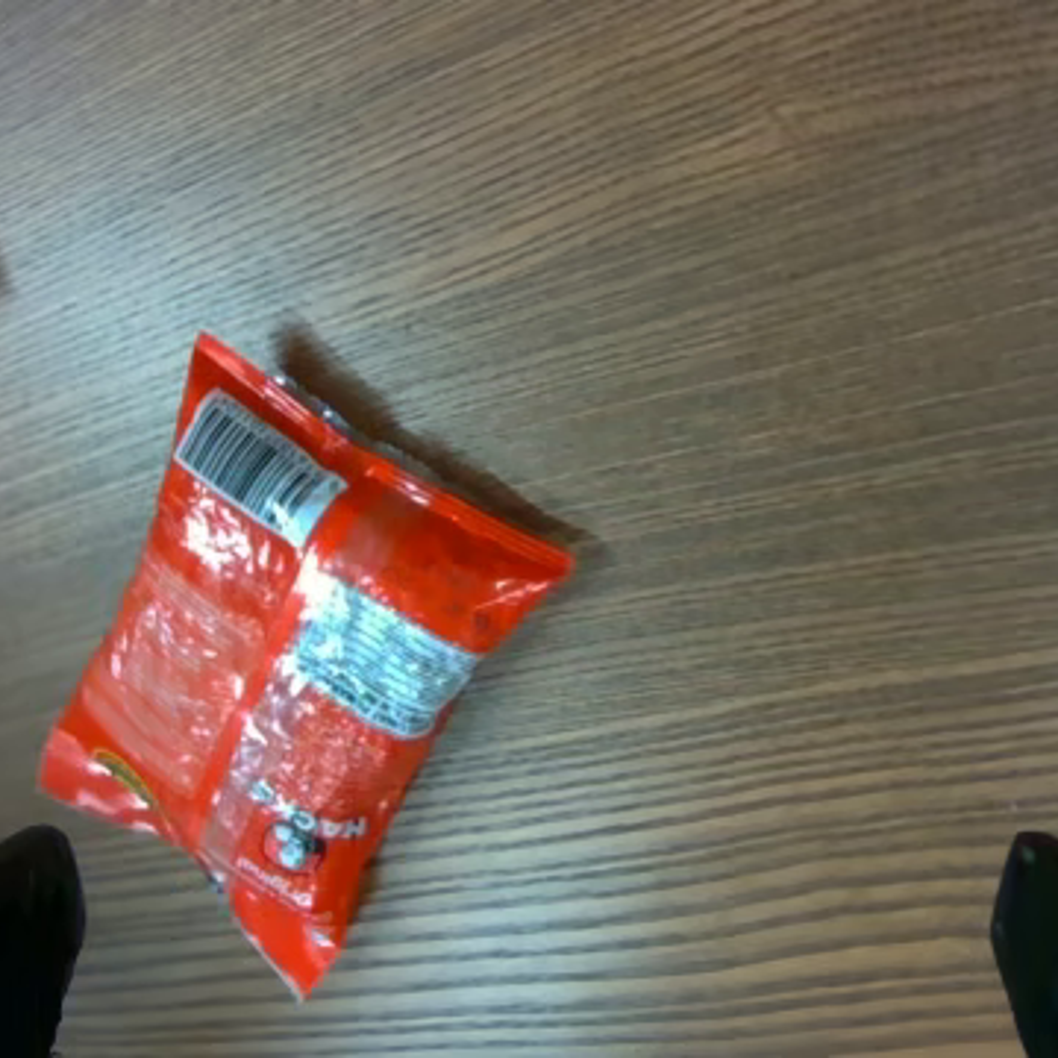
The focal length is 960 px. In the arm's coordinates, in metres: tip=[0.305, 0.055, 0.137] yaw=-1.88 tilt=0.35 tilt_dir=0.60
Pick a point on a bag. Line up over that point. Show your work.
Bag: at (327, 592)
Where the gripper would land: (711, 545)
Offset right in the picture ≈ -0.091 m
Offset up in the picture ≈ -0.012 m
Picture right, in the arm's axes = (cos(yaw), sin(yaw)) = (cos(-1.88), sin(-1.88)) = (-0.304, -0.953)
Picture up, in the arm's axes = (-sin(yaw), cos(yaw)) = (0.953, -0.304)
Move = offset right · picture right + offset up · picture up = -0.091 · (-0.304, -0.953) + (-0.012) · (0.953, -0.304) = (0.016, 0.090) m
New position = tip + move = (0.305, 0.055) + (0.016, 0.090) = (0.321, 0.145) m
Distance to move = √(0.016² + 0.090²) = 0.091 m
Lined up already (within 0.02 m)? 0.091 ≥ 0.02, so no
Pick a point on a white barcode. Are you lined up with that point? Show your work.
White barcode: at (248, 465)
Where the gripper would land: (711, 545)
Offset right in the picture ≈ -0.112 m
Offset up in the picture ≈ 0.019 m
Picture right, in the arm's axes = (cos(yaw), sin(yaw)) = (cos(-1.88), sin(-1.88)) = (-0.304, -0.953)
Picture up, in the arm's axes = (-sin(yaw), cos(yaw)) = (0.953, -0.304)
Move = offset right · picture right + offset up · picture up = -0.112 · (-0.304, -0.953) + 0.019 · (0.953, -0.304) = (0.052, 0.101) m
New position = tip + move = (0.305, 0.055) + (0.052, 0.101) = (0.357, 0.156) m
Distance to move = √(0.052² + 0.101²) = 0.114 m
Lined up (within 0.02 m)? 0.114 ≥ 0.02, so no
